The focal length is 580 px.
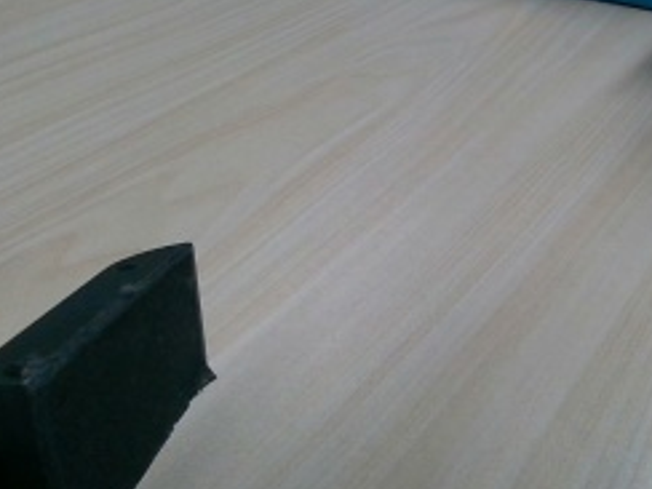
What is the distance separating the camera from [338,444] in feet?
0.484

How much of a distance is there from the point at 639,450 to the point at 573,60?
0.192m

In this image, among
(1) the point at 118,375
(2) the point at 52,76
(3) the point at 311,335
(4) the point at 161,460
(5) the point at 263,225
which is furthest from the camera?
(2) the point at 52,76

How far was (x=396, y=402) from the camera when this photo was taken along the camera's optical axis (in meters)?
0.154

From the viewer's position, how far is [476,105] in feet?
0.786

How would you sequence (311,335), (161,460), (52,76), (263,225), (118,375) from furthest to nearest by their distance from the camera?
(52,76), (263,225), (311,335), (161,460), (118,375)

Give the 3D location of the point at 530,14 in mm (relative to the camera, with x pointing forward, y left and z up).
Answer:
(292, -108, 122)

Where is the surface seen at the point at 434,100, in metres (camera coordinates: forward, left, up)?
(0.244, -0.047, 0.062)

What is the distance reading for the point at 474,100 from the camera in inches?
9.55

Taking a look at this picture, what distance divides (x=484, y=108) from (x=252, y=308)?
0.132 metres

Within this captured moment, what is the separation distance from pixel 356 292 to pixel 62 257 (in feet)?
0.304

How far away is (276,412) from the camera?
0.155 meters

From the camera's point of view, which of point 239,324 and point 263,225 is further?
point 263,225

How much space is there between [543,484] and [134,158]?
176 millimetres

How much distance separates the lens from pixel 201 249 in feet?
0.638

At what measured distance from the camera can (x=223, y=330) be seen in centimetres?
17.3

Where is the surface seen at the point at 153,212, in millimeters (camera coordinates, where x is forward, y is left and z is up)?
(207, 57, 11)

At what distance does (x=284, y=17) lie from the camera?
29.6cm

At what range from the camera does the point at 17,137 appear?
0.780 feet

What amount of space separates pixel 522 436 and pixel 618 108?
0.161 m

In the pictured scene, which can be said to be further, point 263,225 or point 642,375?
point 263,225

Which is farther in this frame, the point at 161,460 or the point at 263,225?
the point at 263,225

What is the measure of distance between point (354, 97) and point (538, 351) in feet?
0.447
